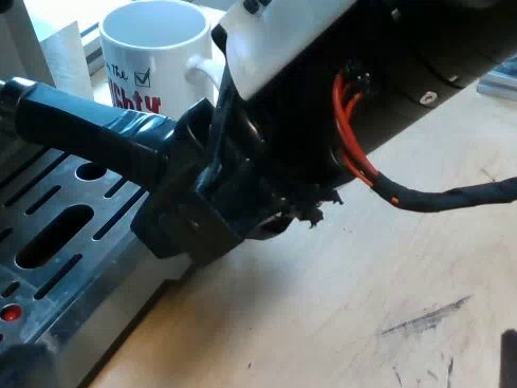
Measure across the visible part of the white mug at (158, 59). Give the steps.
Actual size ≈ 7.9 cm
Endpoints: (106, 69), (212, 49)
Apparent size = √((212 - 106)² + (69 - 49)²) = 108 px
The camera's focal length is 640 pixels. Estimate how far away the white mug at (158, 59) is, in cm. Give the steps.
Distance from the camera = focal length × actual size / apparent size = 640 × 7.9 / 108 = 46.8 cm
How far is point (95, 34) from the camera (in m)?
0.59
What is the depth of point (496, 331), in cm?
39.2
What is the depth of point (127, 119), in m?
0.27
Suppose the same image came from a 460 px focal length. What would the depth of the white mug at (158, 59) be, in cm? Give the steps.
Distance from the camera = focal length × actual size / apparent size = 460 × 7.9 / 108 = 33.6 cm
